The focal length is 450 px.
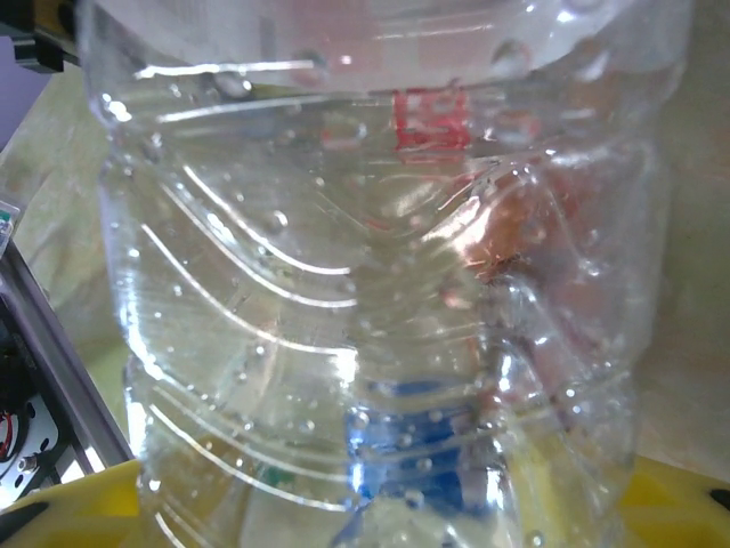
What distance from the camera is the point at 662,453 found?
182 millimetres

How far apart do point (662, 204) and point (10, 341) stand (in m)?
0.487

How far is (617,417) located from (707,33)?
0.189m

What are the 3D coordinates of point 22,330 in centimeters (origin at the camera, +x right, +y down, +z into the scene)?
(-31.0, 5.0, 39.4)

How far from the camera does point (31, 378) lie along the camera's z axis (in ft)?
1.182

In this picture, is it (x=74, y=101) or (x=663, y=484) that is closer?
(x=663, y=484)

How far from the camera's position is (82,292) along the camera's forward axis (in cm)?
36.8

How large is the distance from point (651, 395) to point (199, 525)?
19.1cm

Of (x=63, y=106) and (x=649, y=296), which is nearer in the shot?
(x=649, y=296)

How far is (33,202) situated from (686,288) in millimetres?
537

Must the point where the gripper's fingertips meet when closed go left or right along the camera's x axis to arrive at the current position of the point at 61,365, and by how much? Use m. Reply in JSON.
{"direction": "left", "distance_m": 0.253}

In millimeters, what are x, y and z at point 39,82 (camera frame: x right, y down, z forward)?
(-402, -235, 538)

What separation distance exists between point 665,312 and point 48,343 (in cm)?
44.4

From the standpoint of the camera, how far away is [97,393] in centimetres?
33.5

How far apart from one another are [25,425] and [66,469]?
0.053 metres

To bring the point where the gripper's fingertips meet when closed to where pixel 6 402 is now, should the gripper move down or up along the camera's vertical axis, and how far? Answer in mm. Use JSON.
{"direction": "down", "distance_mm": 65}

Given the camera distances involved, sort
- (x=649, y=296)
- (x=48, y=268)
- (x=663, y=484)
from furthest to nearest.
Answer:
(x=48, y=268)
(x=649, y=296)
(x=663, y=484)

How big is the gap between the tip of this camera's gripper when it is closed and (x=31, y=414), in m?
0.375

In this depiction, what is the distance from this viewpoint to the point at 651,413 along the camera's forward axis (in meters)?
0.187

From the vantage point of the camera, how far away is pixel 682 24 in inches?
8.65

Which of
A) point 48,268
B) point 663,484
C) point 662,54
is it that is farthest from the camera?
point 48,268

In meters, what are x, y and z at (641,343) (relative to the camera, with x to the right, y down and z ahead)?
(0.121, 0.030, 0.195)

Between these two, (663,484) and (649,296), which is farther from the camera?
(649,296)

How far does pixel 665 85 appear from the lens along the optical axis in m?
0.216

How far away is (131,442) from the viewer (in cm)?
30.7

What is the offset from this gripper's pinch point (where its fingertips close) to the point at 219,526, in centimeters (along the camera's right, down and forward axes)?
(-2.7, 0.7, -1.7)

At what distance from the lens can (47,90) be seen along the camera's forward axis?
1.581 feet
